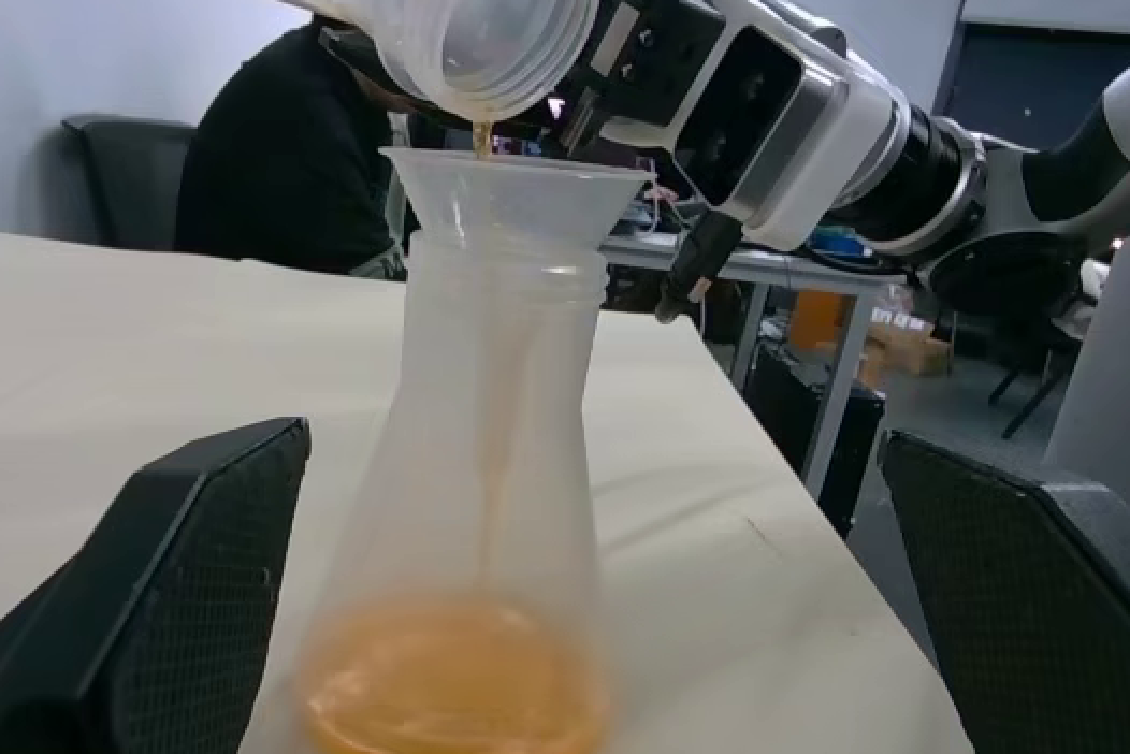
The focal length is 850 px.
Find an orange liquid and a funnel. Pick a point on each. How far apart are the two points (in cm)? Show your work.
Orange liquid: at (501, 737), depth ≈ 21.5 cm
Funnel: at (501, 200), depth ≈ 16.1 cm
Gap across the image ≈ 12.4 cm
Depth gap = 21.5 − 16.1 = 5.4 cm
Straight-line distance = √(gap across the image² + depth gap²) = √(12.4² + 5.4²) = 13.5 cm
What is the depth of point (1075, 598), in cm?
6.7
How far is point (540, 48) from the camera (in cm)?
19.3
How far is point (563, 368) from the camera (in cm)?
17.8
